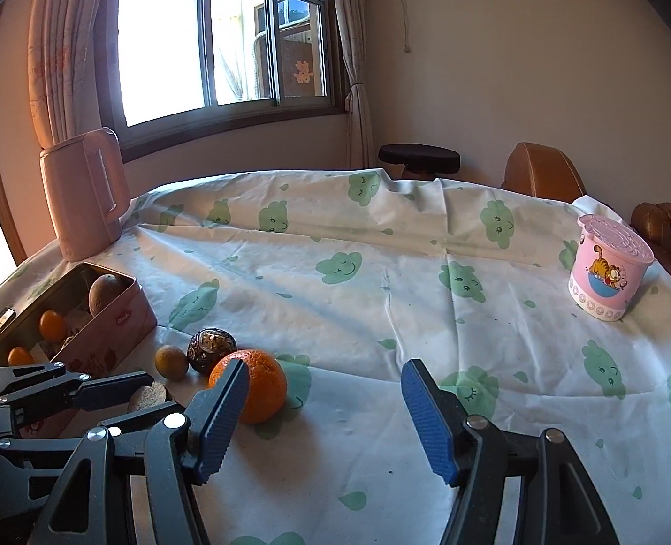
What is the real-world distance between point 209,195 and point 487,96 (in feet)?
7.398

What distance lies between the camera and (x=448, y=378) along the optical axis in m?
0.169

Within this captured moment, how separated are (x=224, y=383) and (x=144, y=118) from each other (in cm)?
144.1

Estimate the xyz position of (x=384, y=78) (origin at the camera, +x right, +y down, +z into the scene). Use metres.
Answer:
(0.431, -1.659, 2.030)

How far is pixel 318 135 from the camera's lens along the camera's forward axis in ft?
6.320

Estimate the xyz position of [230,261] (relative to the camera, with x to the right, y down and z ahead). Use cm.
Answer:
(-11.9, -1.4, 31.4)

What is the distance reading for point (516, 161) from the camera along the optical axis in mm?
1249

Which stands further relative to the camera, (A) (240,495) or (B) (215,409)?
(A) (240,495)

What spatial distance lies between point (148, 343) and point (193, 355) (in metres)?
0.070

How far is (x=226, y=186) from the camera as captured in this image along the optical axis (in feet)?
1.324

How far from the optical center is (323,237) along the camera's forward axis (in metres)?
0.348

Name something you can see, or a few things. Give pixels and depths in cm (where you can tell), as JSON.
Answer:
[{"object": "orange", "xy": [255, 385]}, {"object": "pink cartoon cup", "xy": [609, 270]}, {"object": "pink kettle", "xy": [84, 195], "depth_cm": 33.0}]

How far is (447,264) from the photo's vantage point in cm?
29.0

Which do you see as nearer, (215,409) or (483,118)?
(215,409)

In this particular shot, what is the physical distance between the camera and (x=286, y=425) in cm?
15.2

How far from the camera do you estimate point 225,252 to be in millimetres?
329

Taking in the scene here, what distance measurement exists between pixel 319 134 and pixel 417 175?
2.495 feet
